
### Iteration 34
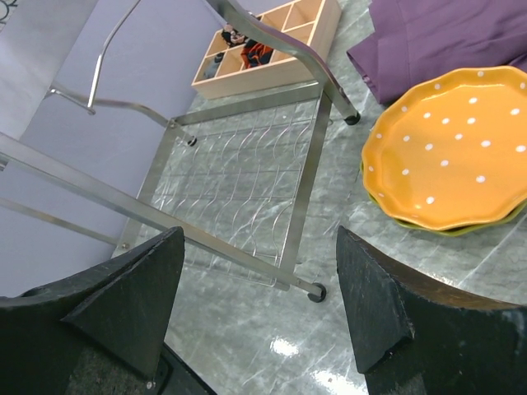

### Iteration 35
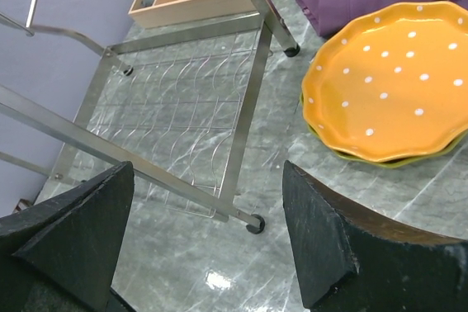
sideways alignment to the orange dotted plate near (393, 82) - right: 19.7cm

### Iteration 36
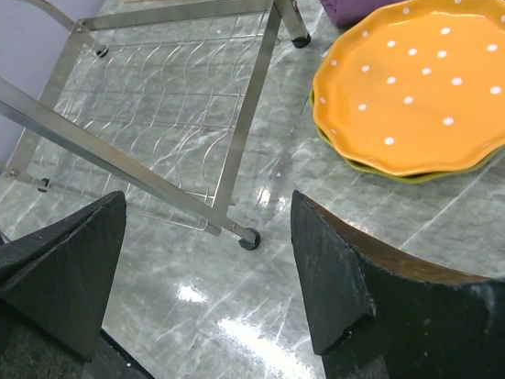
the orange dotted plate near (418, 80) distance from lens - 34.5cm
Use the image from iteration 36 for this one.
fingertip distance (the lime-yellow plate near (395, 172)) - 23.1cm
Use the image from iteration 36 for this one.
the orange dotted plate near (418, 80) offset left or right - right: 19.6cm
